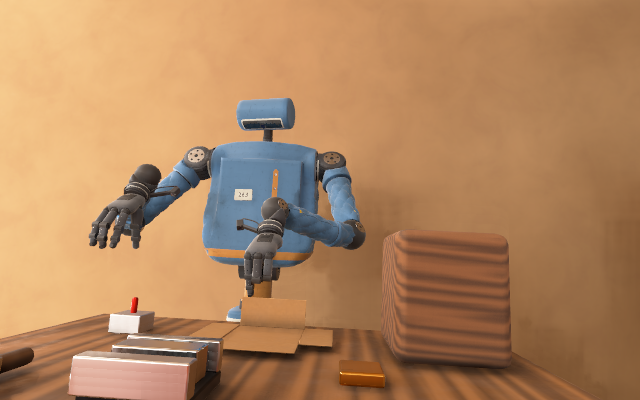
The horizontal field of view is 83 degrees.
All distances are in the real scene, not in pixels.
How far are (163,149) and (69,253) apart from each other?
2.523 feet

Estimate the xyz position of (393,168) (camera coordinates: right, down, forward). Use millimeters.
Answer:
(409, -175, 1998)

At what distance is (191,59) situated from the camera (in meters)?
2.152

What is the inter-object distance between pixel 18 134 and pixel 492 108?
2758 millimetres

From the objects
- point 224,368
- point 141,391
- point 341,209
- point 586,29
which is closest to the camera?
point 141,391

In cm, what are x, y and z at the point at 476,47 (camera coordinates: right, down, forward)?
(91.0, -88.7, 209.0)

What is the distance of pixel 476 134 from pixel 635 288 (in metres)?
1.122

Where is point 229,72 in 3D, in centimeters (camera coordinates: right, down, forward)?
(-53.6, -75.5, 212.9)

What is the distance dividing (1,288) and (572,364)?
3.047 meters

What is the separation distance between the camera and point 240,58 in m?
2.140

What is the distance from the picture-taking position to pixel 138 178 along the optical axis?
994 mm

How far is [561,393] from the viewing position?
485mm

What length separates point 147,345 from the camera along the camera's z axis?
1.343ft

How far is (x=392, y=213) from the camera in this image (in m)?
1.959

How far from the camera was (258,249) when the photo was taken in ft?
2.576

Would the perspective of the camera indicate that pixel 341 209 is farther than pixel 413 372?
Yes

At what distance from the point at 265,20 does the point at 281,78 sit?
391mm

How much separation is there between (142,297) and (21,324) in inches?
26.51

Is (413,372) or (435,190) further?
(435,190)

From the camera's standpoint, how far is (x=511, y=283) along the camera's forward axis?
1.876 metres

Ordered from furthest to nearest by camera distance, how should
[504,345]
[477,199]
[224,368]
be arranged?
[477,199], [504,345], [224,368]

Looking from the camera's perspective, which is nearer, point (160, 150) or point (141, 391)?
point (141, 391)

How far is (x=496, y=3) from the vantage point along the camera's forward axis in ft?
6.985
